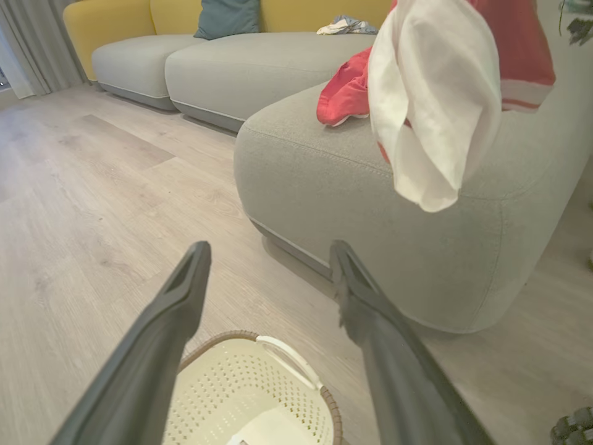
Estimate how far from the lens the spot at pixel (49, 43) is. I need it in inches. It's 102.0 in away.
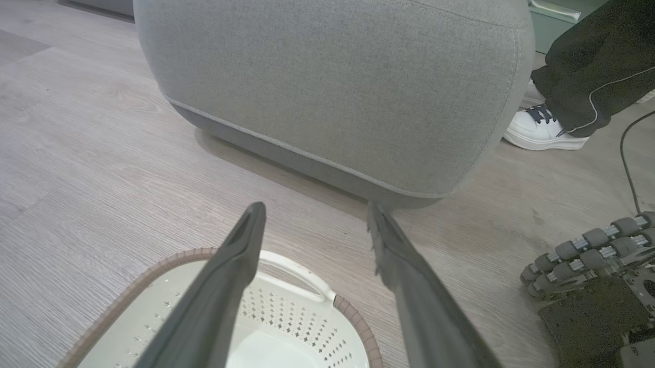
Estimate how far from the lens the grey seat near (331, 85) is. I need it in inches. It's 12.2 in away.
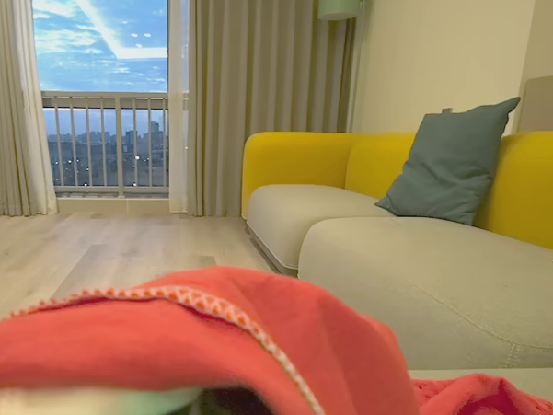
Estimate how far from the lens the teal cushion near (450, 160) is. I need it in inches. It's 69.1 in away.
